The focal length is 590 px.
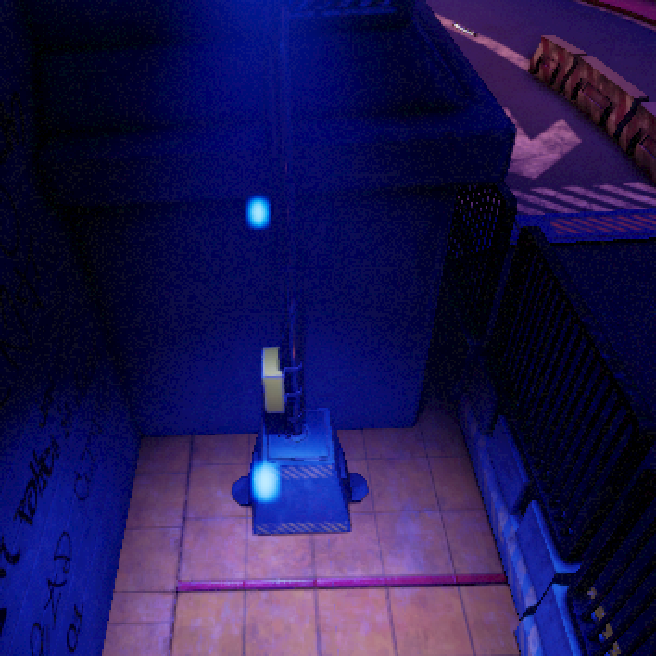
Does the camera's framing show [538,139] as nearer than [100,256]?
No

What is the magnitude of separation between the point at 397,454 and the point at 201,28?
497 cm

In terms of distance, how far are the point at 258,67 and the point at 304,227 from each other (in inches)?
54.5

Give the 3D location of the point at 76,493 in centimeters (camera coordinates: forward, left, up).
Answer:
(494, 220, -144)

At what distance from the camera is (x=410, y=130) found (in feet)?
15.0

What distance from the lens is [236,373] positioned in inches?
258

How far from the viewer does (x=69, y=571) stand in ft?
15.4

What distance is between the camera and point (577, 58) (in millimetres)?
14883

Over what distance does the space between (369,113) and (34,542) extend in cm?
407

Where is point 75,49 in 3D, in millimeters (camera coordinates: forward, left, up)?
(4532, 2032, 2228)

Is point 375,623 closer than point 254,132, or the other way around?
point 254,132

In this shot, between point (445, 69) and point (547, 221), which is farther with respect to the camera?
point (547, 221)

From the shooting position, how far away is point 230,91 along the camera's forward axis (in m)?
4.60

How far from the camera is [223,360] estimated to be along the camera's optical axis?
21.0ft

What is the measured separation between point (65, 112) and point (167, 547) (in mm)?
4420

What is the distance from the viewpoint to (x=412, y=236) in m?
5.51

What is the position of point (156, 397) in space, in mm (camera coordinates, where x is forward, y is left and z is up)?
(6739, 2025, -812)

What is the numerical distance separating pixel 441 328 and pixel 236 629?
448 cm

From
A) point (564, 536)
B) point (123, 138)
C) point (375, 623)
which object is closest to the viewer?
point (123, 138)

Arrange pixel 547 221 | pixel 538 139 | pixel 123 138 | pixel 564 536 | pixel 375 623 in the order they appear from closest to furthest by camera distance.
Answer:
pixel 123 138 → pixel 564 536 → pixel 375 623 → pixel 547 221 → pixel 538 139

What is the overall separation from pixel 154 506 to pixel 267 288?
2.88 m

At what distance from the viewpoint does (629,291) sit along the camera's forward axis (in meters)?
9.72

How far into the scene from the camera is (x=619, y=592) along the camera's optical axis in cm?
627
